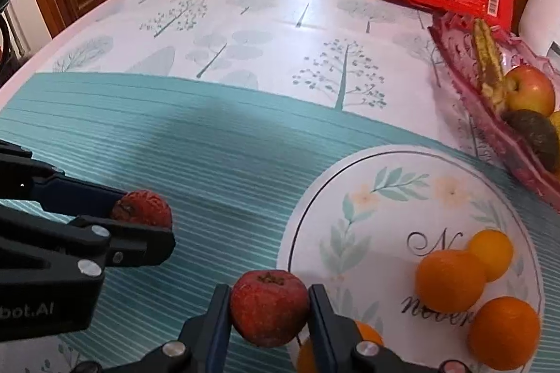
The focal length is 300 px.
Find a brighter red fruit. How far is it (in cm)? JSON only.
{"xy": [269, 302], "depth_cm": 10.1}
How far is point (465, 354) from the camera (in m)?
0.132
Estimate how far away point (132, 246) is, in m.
0.106
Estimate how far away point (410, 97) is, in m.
0.233
